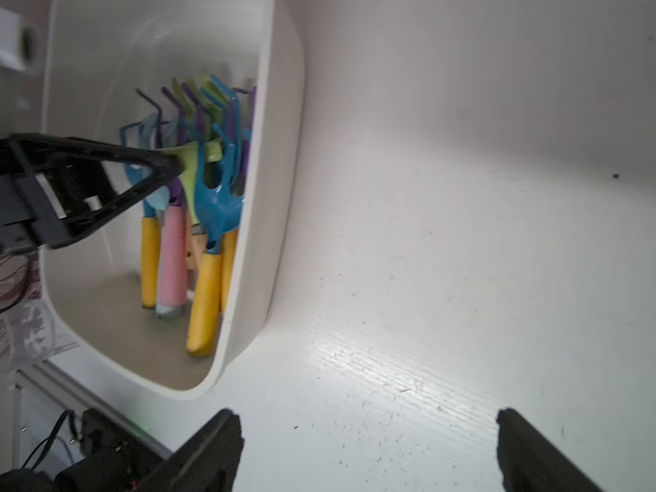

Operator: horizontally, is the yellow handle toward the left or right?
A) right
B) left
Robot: B
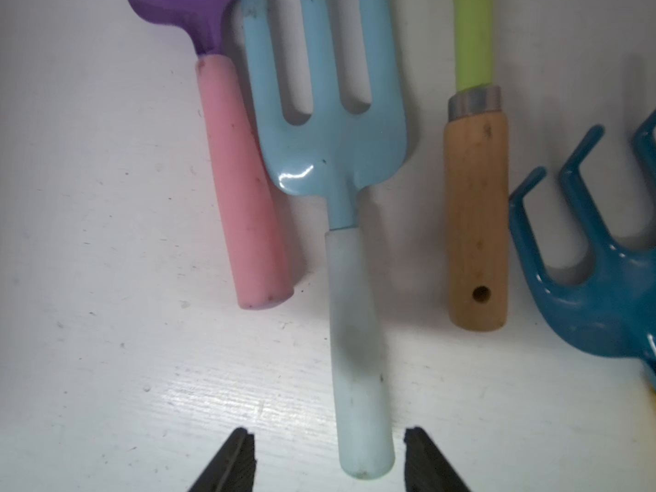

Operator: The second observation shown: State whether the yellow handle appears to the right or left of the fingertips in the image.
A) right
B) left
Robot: A
